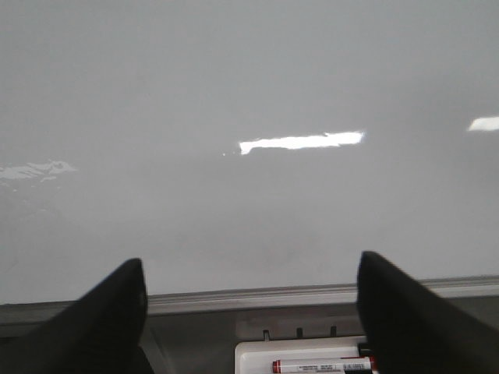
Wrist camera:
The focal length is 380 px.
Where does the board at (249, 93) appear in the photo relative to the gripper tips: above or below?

The board at (249, 93) appears above the gripper tips in the photo.

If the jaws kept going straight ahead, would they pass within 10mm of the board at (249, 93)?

no

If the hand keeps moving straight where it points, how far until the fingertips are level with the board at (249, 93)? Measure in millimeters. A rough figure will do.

246mm more.

